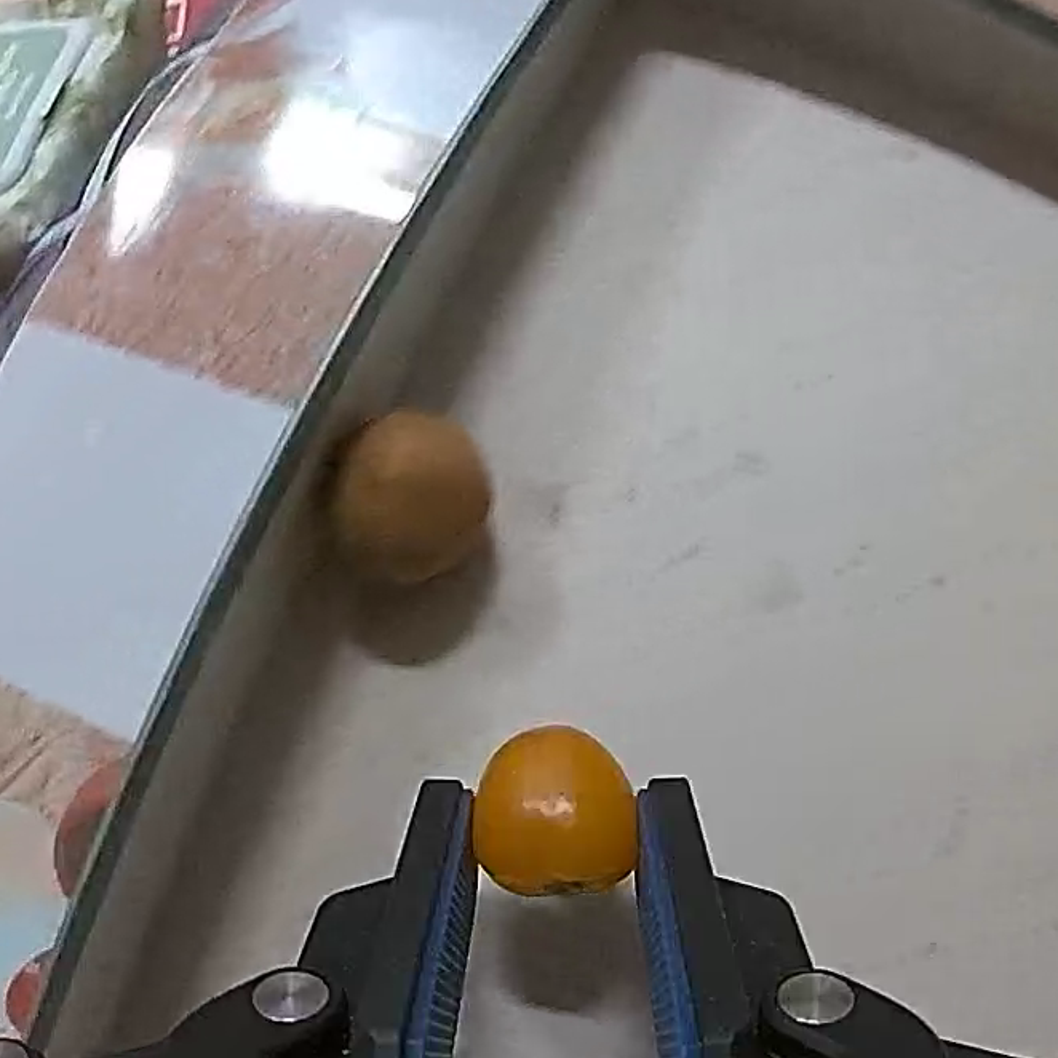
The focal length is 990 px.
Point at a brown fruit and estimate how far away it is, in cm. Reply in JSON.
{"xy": [408, 512], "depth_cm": 13.7}
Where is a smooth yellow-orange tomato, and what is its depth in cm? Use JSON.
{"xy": [550, 793], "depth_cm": 11.5}
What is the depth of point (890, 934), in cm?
14.2
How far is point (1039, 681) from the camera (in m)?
0.156
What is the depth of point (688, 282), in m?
0.173
